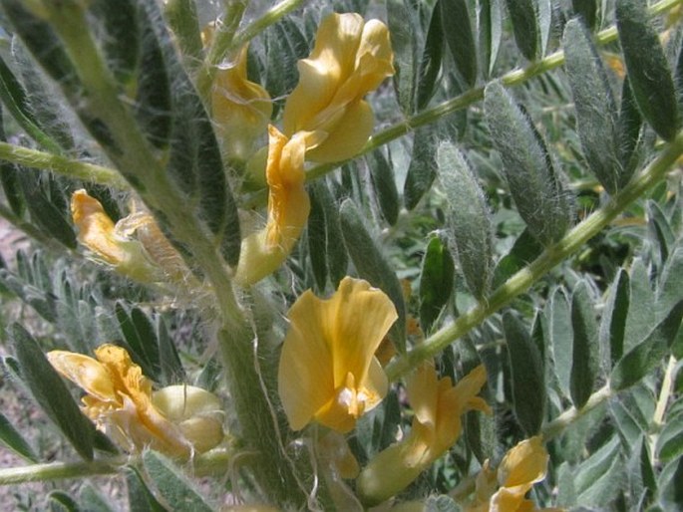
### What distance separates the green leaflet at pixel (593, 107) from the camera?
0.194 m or so.

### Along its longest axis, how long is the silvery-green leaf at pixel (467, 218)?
Estimated 0.020 m.

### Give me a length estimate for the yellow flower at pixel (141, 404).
I'd guess 0.025 m.

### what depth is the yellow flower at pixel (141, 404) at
That's 0.190 m.

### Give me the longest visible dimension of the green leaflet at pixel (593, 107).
About 0.023 m, I think.

